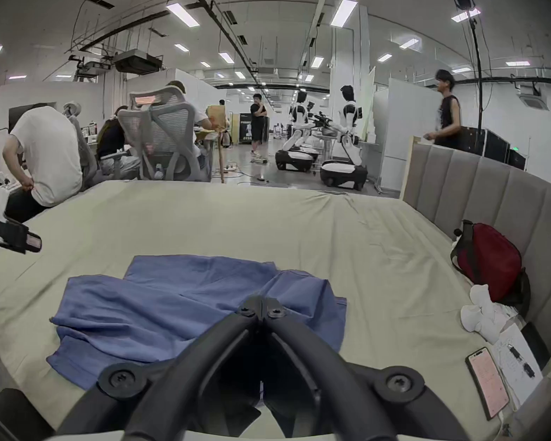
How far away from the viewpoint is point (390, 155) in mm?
2541

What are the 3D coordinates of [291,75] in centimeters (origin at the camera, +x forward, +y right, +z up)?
(627.9, 68.9, 550.0)

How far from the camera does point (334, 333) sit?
0.29m

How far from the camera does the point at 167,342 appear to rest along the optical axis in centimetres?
25.0

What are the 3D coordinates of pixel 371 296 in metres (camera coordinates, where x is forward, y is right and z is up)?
(0.385, 0.208, -0.166)

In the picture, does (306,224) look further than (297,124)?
No

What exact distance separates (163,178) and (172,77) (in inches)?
253.40

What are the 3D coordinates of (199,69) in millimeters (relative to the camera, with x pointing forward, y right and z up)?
(5909, -2919, 5847)

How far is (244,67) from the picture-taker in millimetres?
6081

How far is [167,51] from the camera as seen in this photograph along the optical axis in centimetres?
473.0

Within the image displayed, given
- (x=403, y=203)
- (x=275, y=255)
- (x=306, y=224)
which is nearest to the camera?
(x=275, y=255)

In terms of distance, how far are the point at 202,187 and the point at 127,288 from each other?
0.73 metres

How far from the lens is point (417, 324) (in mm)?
304

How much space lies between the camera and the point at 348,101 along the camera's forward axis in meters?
2.42

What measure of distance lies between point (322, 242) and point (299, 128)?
3214mm

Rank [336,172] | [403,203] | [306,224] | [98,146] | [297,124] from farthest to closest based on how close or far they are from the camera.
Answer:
[297,124] > [336,172] > [98,146] > [403,203] > [306,224]

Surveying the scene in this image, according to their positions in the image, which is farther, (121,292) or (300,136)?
(300,136)

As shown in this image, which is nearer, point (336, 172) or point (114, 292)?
point (114, 292)

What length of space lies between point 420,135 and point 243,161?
3.46 metres

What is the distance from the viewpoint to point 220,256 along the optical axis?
0.48 meters

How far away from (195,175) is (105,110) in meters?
7.24

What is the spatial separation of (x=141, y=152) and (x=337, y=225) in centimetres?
121.6

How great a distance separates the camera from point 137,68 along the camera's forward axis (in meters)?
4.16
